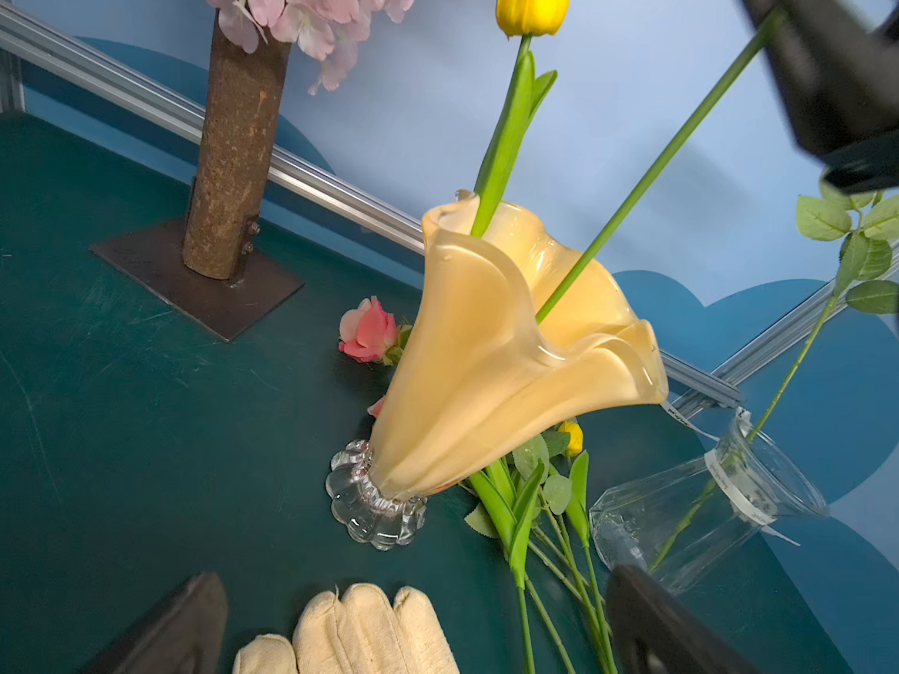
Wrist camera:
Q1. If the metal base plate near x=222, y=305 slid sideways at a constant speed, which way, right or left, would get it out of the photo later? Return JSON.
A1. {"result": "right"}

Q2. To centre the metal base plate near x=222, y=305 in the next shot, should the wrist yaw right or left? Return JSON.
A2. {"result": "left"}

